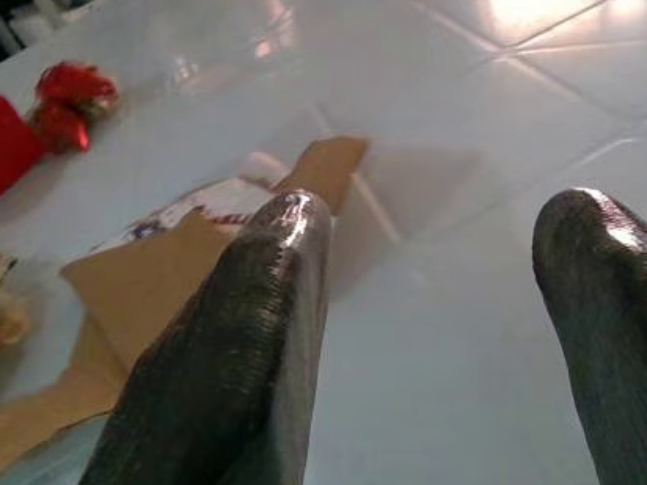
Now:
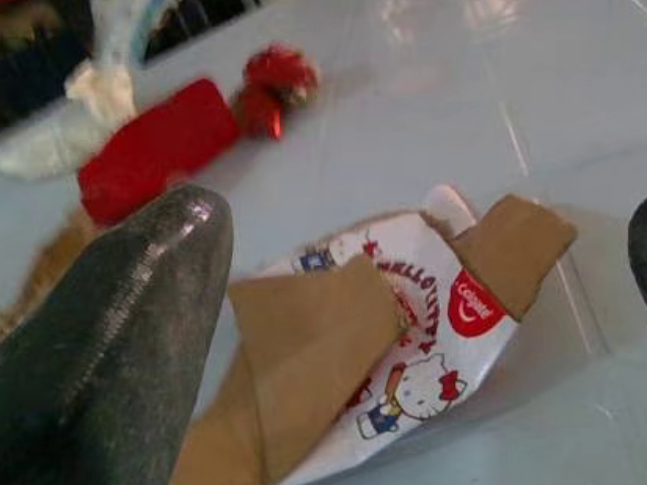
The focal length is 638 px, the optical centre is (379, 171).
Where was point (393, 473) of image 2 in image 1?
hidden
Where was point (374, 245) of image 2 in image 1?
[202, 207]
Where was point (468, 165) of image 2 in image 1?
[276, 135]
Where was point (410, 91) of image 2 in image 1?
[211, 89]
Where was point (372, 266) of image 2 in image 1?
[203, 221]
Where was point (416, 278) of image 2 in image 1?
[245, 221]
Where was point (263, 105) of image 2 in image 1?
[63, 119]
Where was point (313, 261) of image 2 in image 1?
[145, 231]
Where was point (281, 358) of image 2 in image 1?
[131, 306]
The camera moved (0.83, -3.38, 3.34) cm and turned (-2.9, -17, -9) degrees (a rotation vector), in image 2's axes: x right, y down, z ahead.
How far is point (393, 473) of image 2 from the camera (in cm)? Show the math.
Match in image 1: hidden, so can't triangulate
Estimated depth ≈ 16.8 cm
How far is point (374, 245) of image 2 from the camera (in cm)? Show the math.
Match in image 1: (202, 207)
Lens distortion: small
Corrected for the turn = (202, 207) rotated by (2.9, 17, 9) degrees = (394, 161)
Parallax in y = 161 − 245 = -84 px
Pixels from centre = 161 − 171 = -10 px
Depth = (focal length × move down − pixels from centre × move ahead) / parallax = (638 × (-3.38) − (-10) × 3.34) / (-84) = (-2156.44 − (-33.4)) / (-84) = -2123.04 / (-84) = 25.3 cm
